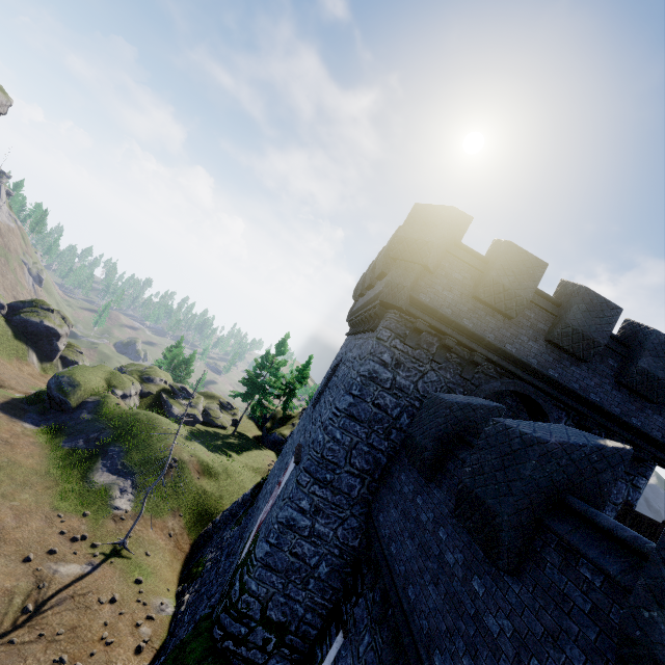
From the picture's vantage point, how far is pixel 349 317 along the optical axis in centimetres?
1989

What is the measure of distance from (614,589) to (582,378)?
8.18 m

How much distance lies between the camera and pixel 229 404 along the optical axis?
4322 centimetres

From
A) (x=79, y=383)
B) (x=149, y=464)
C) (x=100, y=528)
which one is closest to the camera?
(x=100, y=528)

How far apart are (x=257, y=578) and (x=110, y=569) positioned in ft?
28.8

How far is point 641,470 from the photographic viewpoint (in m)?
10.5

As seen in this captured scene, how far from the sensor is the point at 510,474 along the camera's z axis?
4.68 meters

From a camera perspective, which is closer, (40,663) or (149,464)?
(40,663)

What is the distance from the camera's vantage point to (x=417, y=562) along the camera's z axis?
21.0 ft

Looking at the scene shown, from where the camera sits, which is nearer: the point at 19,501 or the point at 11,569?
the point at 11,569

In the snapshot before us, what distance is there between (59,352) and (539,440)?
161 ft

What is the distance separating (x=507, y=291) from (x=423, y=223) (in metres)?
3.06

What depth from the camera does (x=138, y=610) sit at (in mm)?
12789

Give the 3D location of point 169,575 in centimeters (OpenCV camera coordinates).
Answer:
(-781, 1165, 1596)

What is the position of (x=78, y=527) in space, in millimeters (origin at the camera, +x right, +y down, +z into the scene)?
(-11706, 8977, 15320)

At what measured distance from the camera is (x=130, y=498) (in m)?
17.9

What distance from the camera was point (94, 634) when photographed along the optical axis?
36.9ft

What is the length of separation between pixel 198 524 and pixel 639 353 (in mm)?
22666

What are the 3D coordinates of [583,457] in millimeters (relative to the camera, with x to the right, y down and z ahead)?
(3393, 1693, 4496)

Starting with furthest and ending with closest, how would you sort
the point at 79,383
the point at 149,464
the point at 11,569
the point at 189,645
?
the point at 79,383, the point at 149,464, the point at 11,569, the point at 189,645

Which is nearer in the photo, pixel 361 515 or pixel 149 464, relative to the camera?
pixel 361 515

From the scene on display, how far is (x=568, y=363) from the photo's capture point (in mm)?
9945

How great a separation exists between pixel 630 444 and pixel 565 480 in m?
8.76
